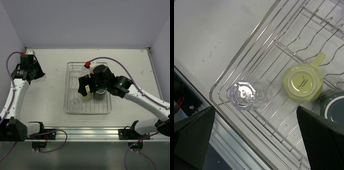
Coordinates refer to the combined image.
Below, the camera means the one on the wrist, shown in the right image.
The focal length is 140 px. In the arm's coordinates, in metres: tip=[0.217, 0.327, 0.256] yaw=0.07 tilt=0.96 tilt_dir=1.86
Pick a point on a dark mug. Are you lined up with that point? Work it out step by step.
Dark mug: at (343, 111)
Going straight down, the gripper lands at: (282, 98)
Error right in the image ~ 0.118 m
Error up in the image ~ -0.019 m
Image right, in the arm's axes = (cos(yaw), sin(yaw)) = (cos(0.07), sin(0.07)) = (0.998, 0.070)
Image up, in the arm's axes = (-sin(yaw), cos(yaw)) = (-0.070, 0.998)
Move = error right * image right + error up * image up = 0.118 * (0.998, 0.070) + (-0.019) * (-0.070, 0.998) = (0.119, -0.011) m
Target = tip + move = (0.217, 0.327) + (0.119, -0.011) = (0.336, 0.316) m
Distance to move = sqrt(0.119**2 + (-0.011)**2) = 0.120 m
Lined up (within 0.02 m)? 0.120 >= 0.02, so no
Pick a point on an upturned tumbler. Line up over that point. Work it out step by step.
Upturned tumbler: at (245, 94)
Going straight down, the gripper lands at: (282, 98)
Error right in the image ~ -0.063 m
Error up in the image ~ 0.009 m
Image right, in the arm's axes = (cos(yaw), sin(yaw)) = (cos(0.07), sin(0.07)) = (0.998, 0.070)
Image up, in the arm's axes = (-sin(yaw), cos(yaw)) = (-0.070, 0.998)
Move = error right * image right + error up * image up = -0.063 * (0.998, 0.070) + 0.009 * (-0.070, 0.998) = (-0.064, 0.005) m
Target = tip + move = (0.217, 0.327) + (-0.064, 0.005) = (0.153, 0.332) m
Distance to move = sqrt((-0.064)**2 + 0.005**2) = 0.064 m
Already lined up (within 0.02 m)? 0.064 >= 0.02, so no
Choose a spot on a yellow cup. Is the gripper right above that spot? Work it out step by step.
Yellow cup: at (301, 82)
Going straight down, the gripper lands at: (282, 98)
Error right in the image ~ 0.049 m
Error up in the image ~ 0.031 m
Image right, in the arm's axes = (cos(yaw), sin(yaw)) = (cos(0.07), sin(0.07)) = (0.998, 0.070)
Image up, in the arm's axes = (-sin(yaw), cos(yaw)) = (-0.070, 0.998)
Move = error right * image right + error up * image up = 0.049 * (0.998, 0.070) + 0.031 * (-0.070, 0.998) = (0.047, 0.034) m
Target = tip + move = (0.217, 0.327) + (0.047, 0.034) = (0.264, 0.361) m
Distance to move = sqrt(0.047**2 + 0.034**2) = 0.058 m
Lined up (within 0.02 m)? 0.058 >= 0.02, so no
